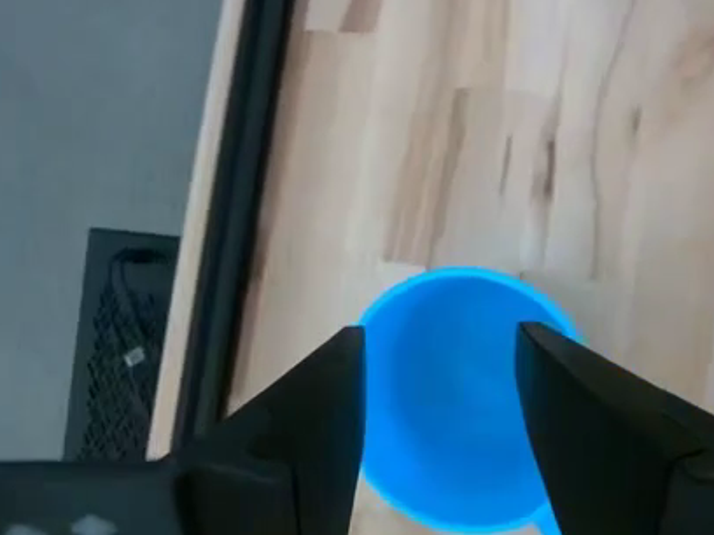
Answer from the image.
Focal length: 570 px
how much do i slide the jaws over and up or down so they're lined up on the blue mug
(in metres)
Right: 0.014 m, then down: 0.091 m
